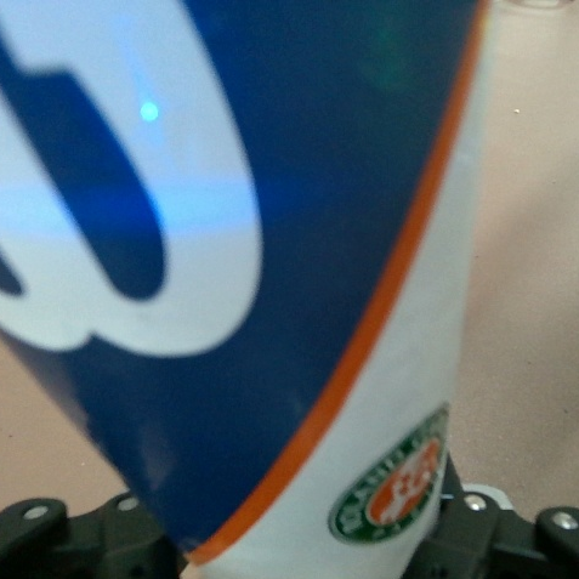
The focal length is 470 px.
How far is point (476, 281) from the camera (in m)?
0.29
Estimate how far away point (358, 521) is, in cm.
8.4
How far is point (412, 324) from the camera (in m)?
0.08
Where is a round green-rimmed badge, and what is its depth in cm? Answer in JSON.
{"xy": [391, 481], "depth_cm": 8.3}
